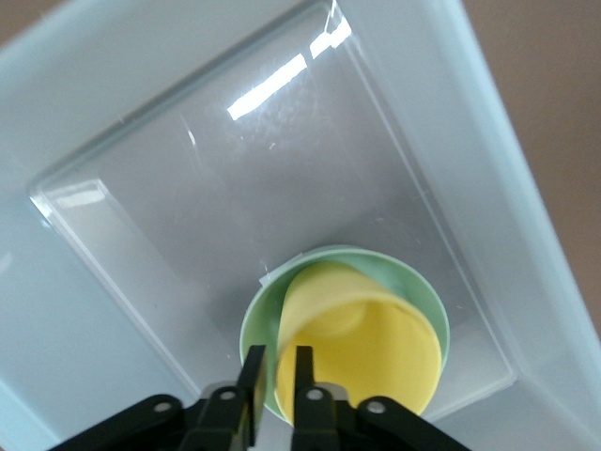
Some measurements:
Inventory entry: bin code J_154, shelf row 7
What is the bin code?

J_154

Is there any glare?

Yes, bright reflections show on the bottom of the clear bin.

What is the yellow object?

A cup

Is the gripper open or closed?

Open

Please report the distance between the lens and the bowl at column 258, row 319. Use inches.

8.7

